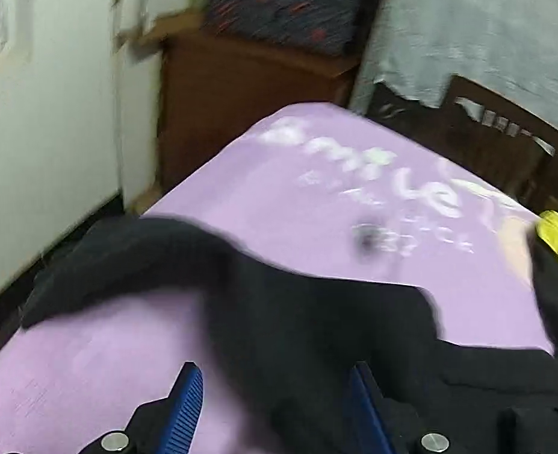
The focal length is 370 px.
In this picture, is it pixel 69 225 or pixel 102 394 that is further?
pixel 69 225

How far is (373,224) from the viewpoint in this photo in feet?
1.071

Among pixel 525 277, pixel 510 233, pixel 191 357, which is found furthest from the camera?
pixel 510 233

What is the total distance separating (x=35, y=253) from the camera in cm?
101.0

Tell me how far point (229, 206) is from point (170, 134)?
108.3 cm

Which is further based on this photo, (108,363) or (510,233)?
(510,233)

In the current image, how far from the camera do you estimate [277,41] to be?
1100 millimetres

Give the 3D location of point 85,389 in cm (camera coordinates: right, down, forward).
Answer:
(-10.1, 8.1, 16.0)

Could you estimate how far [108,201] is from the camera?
1252mm

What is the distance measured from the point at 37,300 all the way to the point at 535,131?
873 millimetres

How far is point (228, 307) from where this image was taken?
20.9cm

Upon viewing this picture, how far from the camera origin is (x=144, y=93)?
3.789 feet

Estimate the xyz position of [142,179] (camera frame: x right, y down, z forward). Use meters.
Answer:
(-0.525, -0.192, 1.363)

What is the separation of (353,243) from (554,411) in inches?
8.52

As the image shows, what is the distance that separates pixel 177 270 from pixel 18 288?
3.557ft

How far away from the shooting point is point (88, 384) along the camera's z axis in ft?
0.533

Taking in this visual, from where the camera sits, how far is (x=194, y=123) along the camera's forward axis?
1212 millimetres

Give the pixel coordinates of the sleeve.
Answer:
[167, 253]
